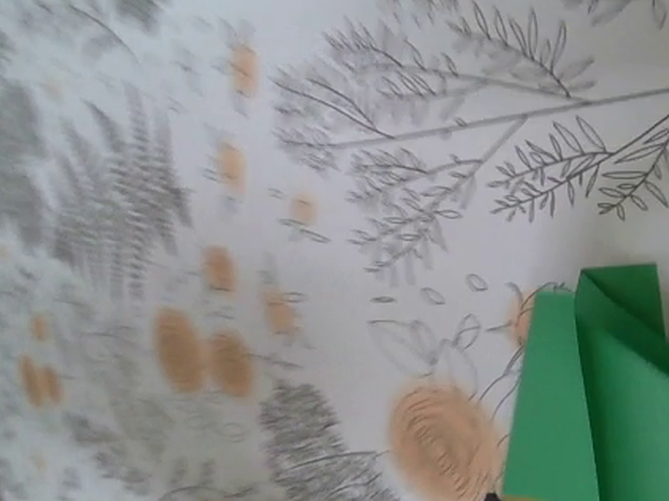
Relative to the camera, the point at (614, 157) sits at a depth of 0.136 m.
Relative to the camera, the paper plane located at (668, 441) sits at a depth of 0.120 m.
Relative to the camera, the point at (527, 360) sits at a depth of 0.142 m.
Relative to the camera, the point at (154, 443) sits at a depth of 0.318 m.
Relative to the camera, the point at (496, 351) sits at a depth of 0.164 m.
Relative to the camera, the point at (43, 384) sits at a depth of 0.425 m.
